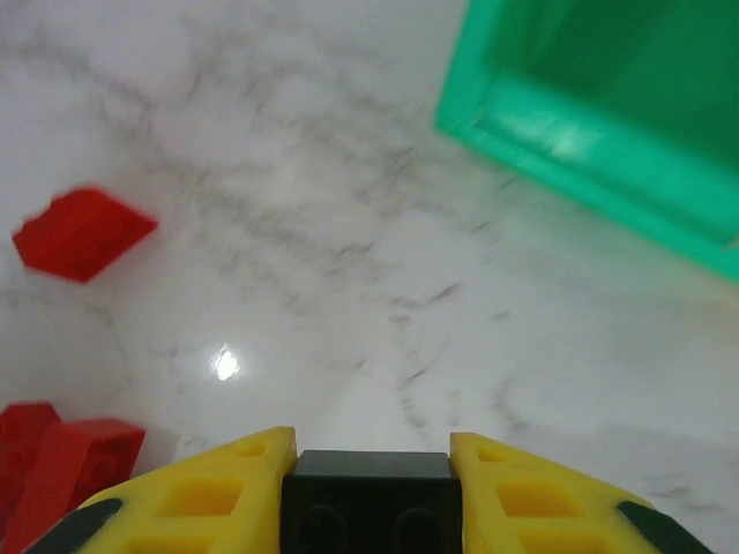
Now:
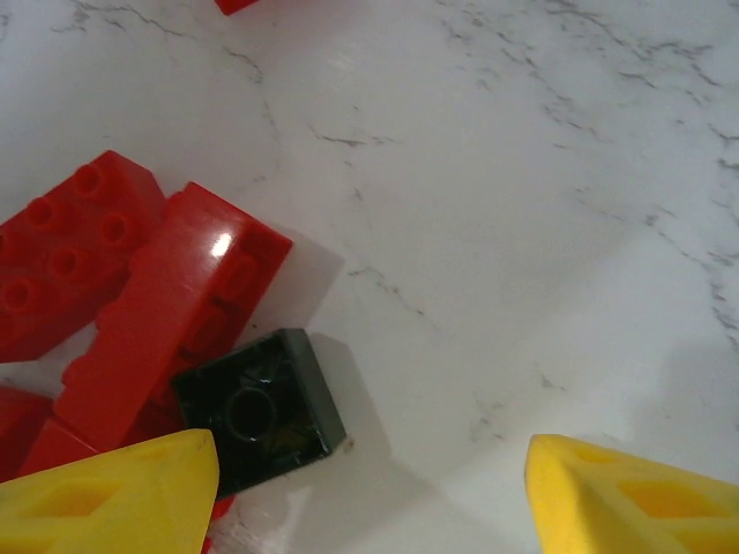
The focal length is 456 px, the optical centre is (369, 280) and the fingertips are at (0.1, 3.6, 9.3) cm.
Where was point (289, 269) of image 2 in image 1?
[146, 449]
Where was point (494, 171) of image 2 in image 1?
[261, 353]
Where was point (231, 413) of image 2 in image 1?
out of view
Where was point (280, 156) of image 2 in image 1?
[130, 372]
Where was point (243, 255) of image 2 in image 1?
[100, 455]
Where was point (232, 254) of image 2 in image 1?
[90, 457]
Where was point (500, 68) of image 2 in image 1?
[253, 285]
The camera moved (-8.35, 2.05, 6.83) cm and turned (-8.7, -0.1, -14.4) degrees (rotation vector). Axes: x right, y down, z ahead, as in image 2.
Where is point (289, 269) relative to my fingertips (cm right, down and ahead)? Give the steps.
In image 1: (146, 449)
Lens distortion: small
With the camera's turn undone = (146, 449) rotated by (8.7, 0.1, 14.4) degrees = (129, 317)
Parallax in x = 129 - 289 = -160 px
Pixels from centre = 129 - 369 = -240 px
Depth = (focal length * move right - pixels from centre * move ahead) / parallax = (456 * (-8.35) - (-240) * 6.83) / (-160) = (-3807.6 - (-1639.2)) / (-160) = -2168.4 / (-160) = 13.6 cm
Right of the camera = (x - centre x) * depth / focal length = (289 - 369) * 13.6 / 456 = -2.4 cm
Down from the camera = (y - centre y) * depth / focal length = (269 - 280) * 13.6 / 456 = -0.3 cm
From the fingertips = (right, down, depth) - fingertips = (-2.4, -0.3, 13.6) - (0.1, 3.6, 9.3) = (-2.5, -3.9, 4.3) cm
Would the fingertips close on that exact spot? no
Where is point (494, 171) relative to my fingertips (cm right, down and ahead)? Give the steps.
In image 1: (261, 353)
Lens distortion: small
With the camera's turn undone = (261, 353) rotated by (8.7, 0.1, 14.4) degrees = (257, 255)
Parallax in x = 257 - 494 = -237 px
Pixels from centre = 257 - 369 = -112 px
Depth = (focal length * move right - pixels from centre * move ahead) / parallax = (456 * (-8.35) - (-112) * 6.83) / (-237) = (-3807.6 - (-764.96)) / (-237) = -3042.64 / (-237) = 12.8 cm
Right of the camera = (x - centre x) * depth / focal length = (494 - 369) * 12.8 / 456 = 3.5 cm
Down from the camera = (y - centre y) * depth / focal length = (171 - 280) * 12.8 / 456 = -3.1 cm
From the fingertips = (right, down, depth) - fingertips = (3.5, -3.1, 12.8) - (0.1, 3.6, 9.3) = (3.4, -6.7, 3.5) cm
Would the fingertips close on that exact spot? no
